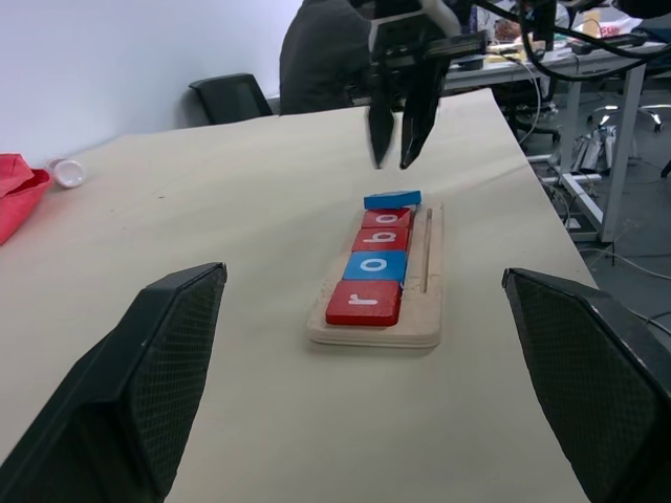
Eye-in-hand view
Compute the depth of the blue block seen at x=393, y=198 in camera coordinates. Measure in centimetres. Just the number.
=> 28.8
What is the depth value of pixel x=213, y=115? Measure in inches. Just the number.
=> 39.0
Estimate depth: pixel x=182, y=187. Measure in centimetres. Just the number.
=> 47.0
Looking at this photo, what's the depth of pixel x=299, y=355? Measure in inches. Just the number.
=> 7.4
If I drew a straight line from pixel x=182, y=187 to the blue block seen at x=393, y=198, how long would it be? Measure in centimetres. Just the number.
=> 28.6
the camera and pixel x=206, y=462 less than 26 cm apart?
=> Yep
